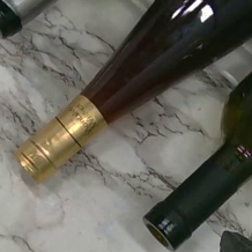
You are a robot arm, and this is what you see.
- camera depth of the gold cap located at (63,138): 300 mm.
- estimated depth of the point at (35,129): 339 mm.
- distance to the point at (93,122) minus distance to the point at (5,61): -51 mm.
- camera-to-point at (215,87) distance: 368 mm.
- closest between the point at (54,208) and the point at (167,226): The point at (167,226).
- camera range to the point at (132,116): 351 mm.
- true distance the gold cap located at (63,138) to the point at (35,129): 47 mm.
